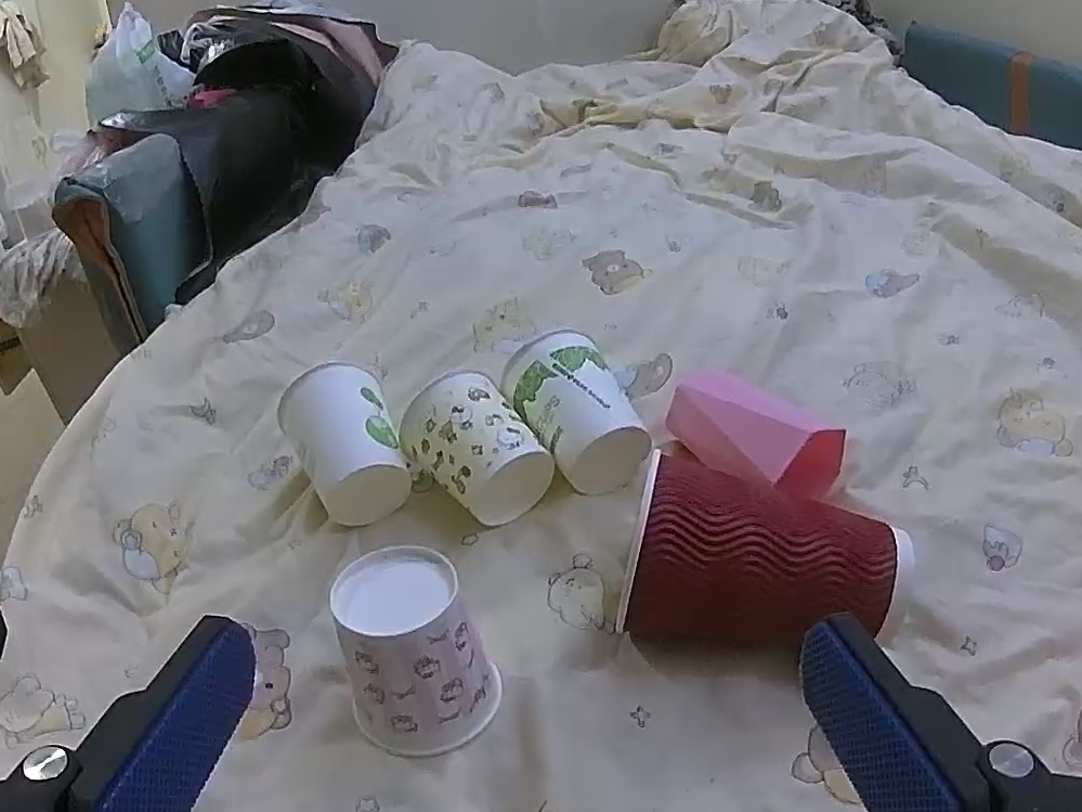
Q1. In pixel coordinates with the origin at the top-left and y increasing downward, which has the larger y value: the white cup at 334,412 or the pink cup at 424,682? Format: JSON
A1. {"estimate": "the pink cup"}

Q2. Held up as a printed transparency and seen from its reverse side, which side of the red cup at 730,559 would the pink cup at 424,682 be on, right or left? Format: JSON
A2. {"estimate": "right"}

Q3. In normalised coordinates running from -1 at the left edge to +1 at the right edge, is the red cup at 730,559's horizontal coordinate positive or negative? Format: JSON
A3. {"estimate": "positive"}

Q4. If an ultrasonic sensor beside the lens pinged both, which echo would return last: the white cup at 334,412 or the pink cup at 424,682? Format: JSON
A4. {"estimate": "the white cup"}

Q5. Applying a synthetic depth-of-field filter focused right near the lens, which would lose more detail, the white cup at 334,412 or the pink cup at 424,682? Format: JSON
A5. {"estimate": "the white cup"}

